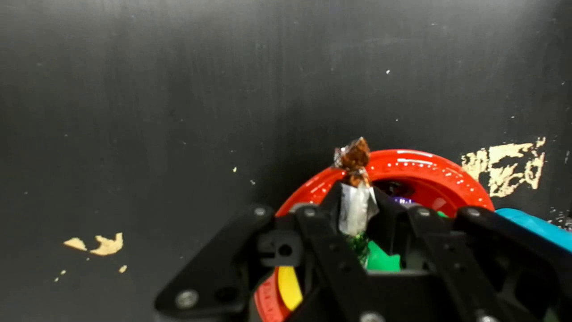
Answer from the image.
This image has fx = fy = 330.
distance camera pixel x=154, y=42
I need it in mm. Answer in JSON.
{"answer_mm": 206}
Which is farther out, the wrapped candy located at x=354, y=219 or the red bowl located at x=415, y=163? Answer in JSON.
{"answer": "red bowl"}
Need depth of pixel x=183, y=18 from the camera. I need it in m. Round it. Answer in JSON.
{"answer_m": 0.20}
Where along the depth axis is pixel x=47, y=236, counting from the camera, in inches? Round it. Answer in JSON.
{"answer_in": 9}
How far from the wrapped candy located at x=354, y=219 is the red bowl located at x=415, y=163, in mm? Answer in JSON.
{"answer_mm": 105}
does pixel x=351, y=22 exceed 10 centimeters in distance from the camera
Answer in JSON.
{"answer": true}
